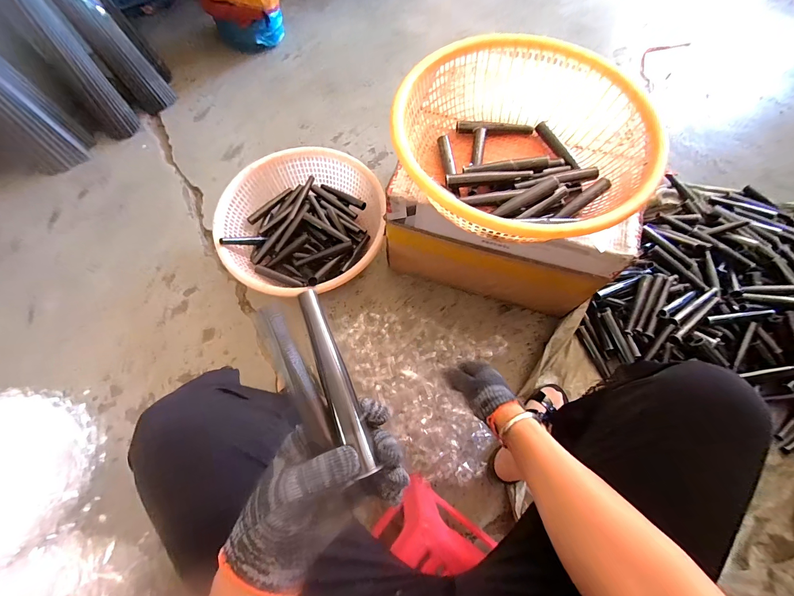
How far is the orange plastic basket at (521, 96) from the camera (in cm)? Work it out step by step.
Edges: (391, 141), (668, 141)
Physical size ≈ 47.3 cm
Size in pixels = 668 − 391 = 277 px
Focal length ≈ 330 px
Distance = focal length × physical size / size in pixels = 330 × 47.3 / 277 = 56.4 cm
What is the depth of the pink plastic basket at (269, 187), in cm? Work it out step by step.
Edges: (212, 224), (385, 224)
Physical size ≈ 44.9 cm
Size in pixels = 385 − 212 = 173 px
Distance = focal length × physical size / size in pixels = 330 × 44.9 / 173 = 85.6 cm
